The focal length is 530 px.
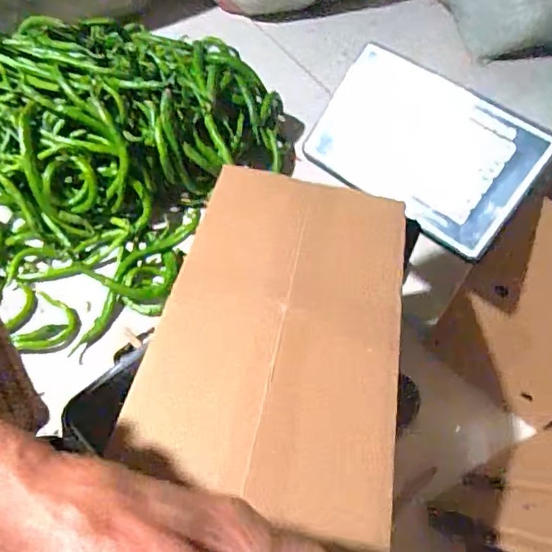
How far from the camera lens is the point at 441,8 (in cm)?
157.5

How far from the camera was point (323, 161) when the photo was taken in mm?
643

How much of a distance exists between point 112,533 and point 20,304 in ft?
2.321

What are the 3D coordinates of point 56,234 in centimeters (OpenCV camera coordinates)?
(-35.3, -6.9, 85.9)

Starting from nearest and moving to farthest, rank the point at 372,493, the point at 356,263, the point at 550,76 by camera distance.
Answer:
1. the point at 372,493
2. the point at 356,263
3. the point at 550,76

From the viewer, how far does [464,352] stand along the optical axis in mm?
836

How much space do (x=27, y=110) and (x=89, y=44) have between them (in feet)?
0.594

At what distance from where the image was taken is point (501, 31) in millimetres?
1442

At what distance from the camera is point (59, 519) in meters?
0.193

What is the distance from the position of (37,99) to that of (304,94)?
0.865 meters

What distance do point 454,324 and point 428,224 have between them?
0.311 m

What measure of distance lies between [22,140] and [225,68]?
1.298 feet

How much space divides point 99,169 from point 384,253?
55.1 centimetres

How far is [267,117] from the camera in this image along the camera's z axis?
1.064 m

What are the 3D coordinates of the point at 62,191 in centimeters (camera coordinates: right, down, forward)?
(-34.1, -13.6, 85.0)

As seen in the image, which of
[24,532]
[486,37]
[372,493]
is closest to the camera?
[24,532]

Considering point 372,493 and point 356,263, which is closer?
point 372,493

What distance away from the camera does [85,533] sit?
189mm

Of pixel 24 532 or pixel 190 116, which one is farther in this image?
pixel 190 116

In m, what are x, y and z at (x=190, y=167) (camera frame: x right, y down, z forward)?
(-0.146, -0.188, 0.916)

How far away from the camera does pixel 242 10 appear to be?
145.4cm

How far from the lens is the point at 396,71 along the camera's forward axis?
0.612 metres

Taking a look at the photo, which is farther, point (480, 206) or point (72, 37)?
point (72, 37)
